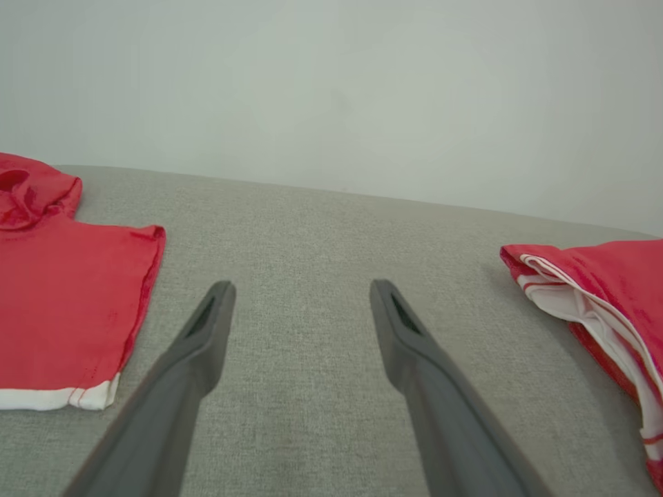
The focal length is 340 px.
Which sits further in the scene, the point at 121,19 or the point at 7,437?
the point at 121,19

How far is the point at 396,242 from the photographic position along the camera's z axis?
334mm

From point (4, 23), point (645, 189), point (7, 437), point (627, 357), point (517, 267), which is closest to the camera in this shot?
point (7, 437)

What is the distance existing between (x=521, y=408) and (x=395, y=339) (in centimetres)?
17.4

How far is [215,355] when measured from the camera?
7.9cm

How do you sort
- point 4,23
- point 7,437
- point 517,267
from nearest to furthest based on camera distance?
point 7,437, point 517,267, point 4,23

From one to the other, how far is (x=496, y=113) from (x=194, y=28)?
1.735 feet

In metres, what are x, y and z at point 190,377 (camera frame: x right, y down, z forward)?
(-0.031, 0.028, 0.070)

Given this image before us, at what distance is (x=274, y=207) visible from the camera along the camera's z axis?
35.7 cm

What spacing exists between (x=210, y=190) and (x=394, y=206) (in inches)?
8.55

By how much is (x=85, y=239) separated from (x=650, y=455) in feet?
1.309

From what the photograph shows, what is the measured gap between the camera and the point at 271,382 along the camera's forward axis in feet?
0.600

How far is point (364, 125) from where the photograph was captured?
614 millimetres

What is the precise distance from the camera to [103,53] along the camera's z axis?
49.0cm

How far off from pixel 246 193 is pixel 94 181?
16.5cm

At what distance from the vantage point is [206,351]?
75mm

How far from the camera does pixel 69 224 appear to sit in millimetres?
250

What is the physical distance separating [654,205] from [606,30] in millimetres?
429

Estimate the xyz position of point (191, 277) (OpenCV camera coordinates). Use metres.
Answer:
(-0.101, 0.021, 0.235)

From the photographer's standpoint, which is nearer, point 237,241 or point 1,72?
point 237,241

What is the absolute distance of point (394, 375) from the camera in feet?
0.278

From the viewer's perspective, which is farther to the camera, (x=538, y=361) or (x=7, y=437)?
(x=538, y=361)

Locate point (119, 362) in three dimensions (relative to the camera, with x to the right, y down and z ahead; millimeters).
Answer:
(-111, 60, 163)
